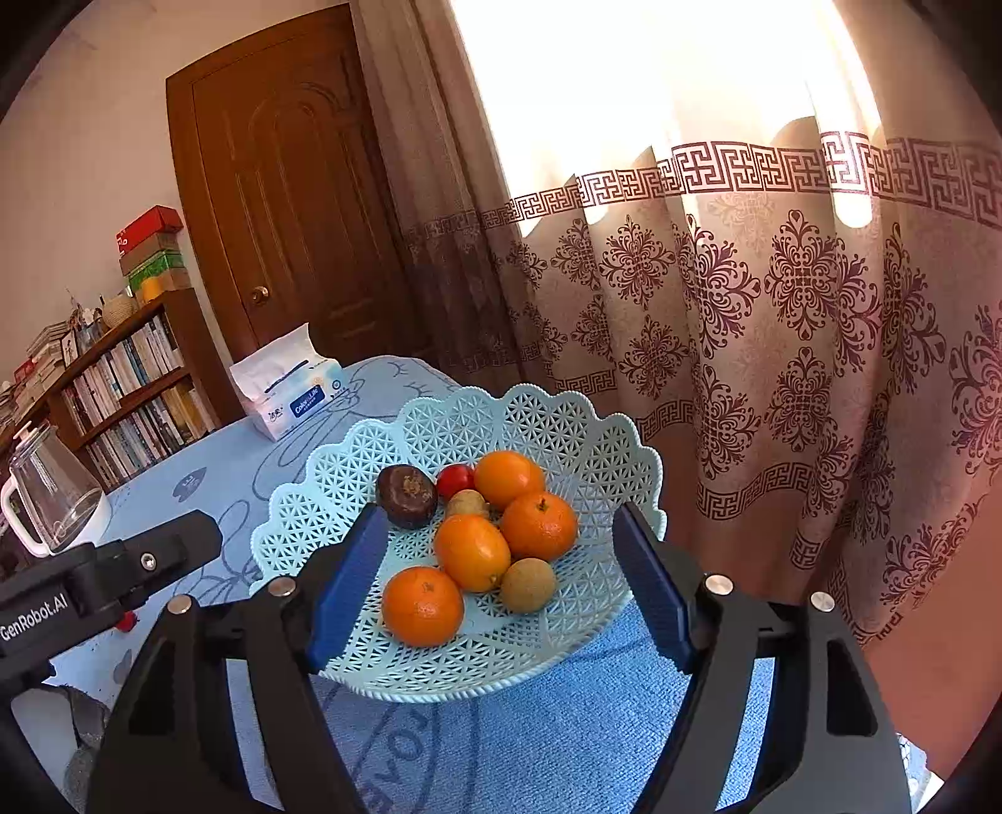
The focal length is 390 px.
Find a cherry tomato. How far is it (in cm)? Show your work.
Location: (454, 479)
Endpoints: (436, 488), (473, 471)
Size in the image = √((473 − 436)² + (488 − 471)²) = 41 px
Physical size ≈ 2.7 cm
Distance from the camera = focal length × physical size / size in the image = 390 × 2.7 / 41 = 25.7 cm
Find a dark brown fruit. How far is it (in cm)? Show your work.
Location: (408, 494)
Endpoints: (388, 467), (427, 524)
Size in the image = √((427 − 388)² + (524 − 467)²) = 69 px
Physical size ≈ 4.4 cm
Distance from the camera = focal length × physical size / size in the image = 390 × 4.4 / 69 = 24.9 cm
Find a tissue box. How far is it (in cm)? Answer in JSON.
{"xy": [287, 388], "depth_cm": 42.1}
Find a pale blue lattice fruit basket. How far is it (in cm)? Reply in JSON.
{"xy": [437, 432], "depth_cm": 27.8}
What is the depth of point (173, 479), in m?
0.39
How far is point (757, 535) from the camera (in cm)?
46.0
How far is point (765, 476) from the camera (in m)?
0.43
